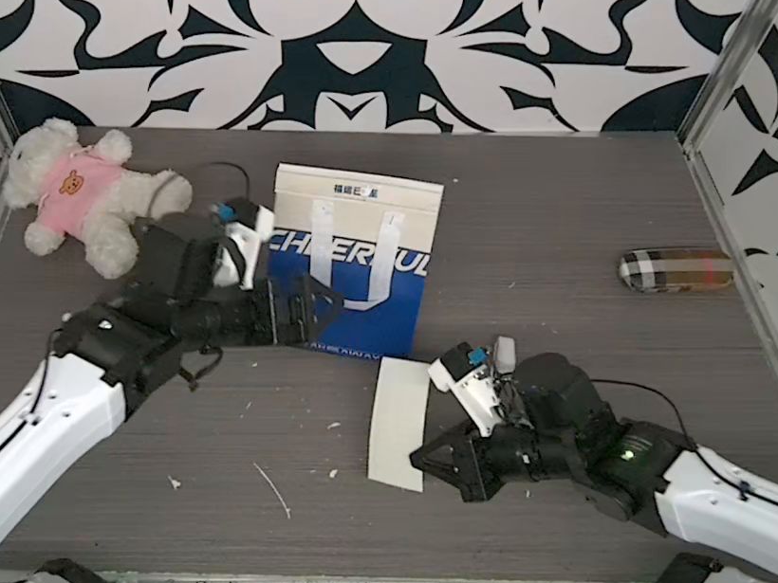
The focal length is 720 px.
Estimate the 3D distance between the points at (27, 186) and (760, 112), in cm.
111.0
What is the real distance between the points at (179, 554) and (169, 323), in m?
0.373
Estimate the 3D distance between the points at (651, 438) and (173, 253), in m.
0.440
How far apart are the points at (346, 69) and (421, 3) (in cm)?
16.5
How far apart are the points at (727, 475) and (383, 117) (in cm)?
80.8
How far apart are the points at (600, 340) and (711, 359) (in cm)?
19.6
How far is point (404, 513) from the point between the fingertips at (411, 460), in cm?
9.9
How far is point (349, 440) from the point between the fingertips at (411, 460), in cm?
13.3
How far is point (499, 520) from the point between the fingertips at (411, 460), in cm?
14.8
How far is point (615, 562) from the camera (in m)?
0.809
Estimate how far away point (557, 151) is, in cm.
125.3
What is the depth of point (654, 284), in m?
1.015
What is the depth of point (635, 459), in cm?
61.1
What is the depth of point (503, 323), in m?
1.004
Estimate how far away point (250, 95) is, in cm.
120.6
